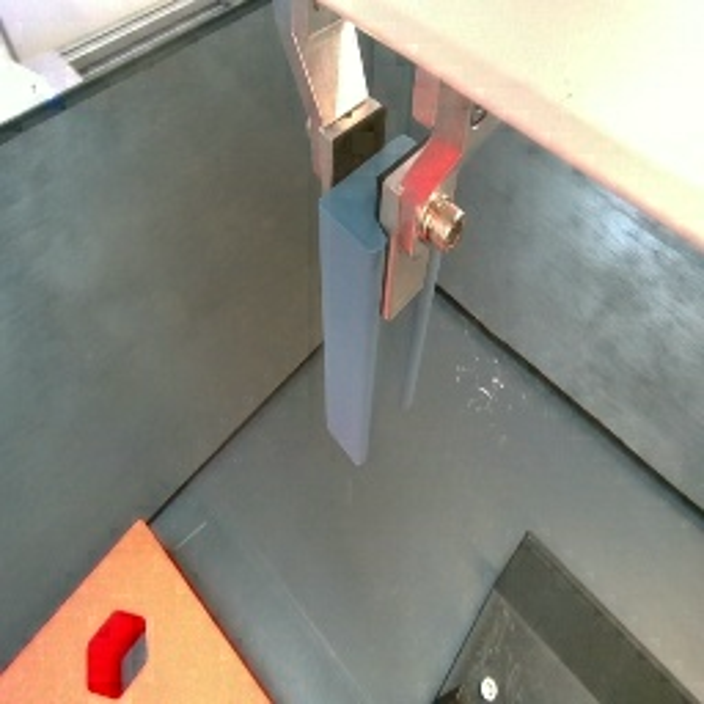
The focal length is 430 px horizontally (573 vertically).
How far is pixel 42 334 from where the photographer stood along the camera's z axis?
0.277 m

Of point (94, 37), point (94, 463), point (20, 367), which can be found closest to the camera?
point (20, 367)

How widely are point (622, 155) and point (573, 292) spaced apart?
348 millimetres

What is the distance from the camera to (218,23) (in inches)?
13.39

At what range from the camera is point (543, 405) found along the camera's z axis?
380 millimetres

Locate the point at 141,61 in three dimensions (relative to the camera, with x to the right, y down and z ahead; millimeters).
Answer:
(-147, -160, 310)

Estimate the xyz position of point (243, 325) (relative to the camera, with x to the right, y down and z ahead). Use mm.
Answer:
(-82, -18, 353)

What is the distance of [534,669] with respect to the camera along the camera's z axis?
282mm

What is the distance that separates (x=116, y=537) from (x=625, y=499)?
391 mm

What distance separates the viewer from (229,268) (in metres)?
0.344

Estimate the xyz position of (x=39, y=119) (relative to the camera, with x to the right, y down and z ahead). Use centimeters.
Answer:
(-19.6, -11.4, 27.5)

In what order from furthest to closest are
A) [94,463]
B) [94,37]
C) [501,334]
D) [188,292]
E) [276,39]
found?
[94,37]
[501,334]
[276,39]
[188,292]
[94,463]

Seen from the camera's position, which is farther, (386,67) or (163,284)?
(386,67)

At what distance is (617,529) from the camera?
0.331 metres

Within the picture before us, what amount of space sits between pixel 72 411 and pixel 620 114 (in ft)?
1.060

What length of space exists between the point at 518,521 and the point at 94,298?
334mm

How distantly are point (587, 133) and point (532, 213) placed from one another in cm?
35.7

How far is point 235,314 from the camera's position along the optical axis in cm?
34.9

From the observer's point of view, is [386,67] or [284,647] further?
[386,67]

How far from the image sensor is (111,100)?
294 millimetres

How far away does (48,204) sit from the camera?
0.276m

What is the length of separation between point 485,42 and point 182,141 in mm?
300
